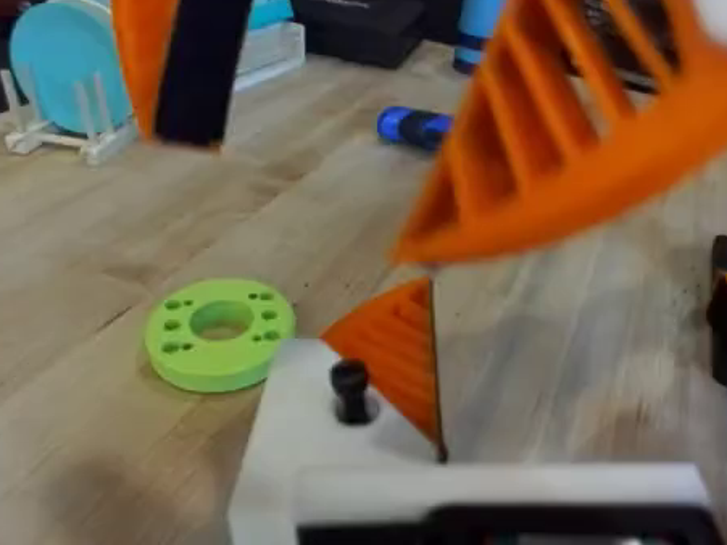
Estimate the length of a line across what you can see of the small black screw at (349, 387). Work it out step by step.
True size ≈ 1.5 cm
Edges: (347, 358), (352, 424)
Size in pixels = √((352 - 347)² + (424 - 358)²) = 66 px
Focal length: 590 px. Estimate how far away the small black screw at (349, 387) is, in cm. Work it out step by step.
Depth = focal length · true size / size in pixels = 590 · 1.5 / 66 = 13.4 cm
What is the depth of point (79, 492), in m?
0.293
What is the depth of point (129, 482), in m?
0.300
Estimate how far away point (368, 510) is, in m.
0.101
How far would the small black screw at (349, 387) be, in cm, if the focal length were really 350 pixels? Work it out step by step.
Depth = focal length · true size / size in pixels = 350 · 1.5 / 66 = 8.0 cm
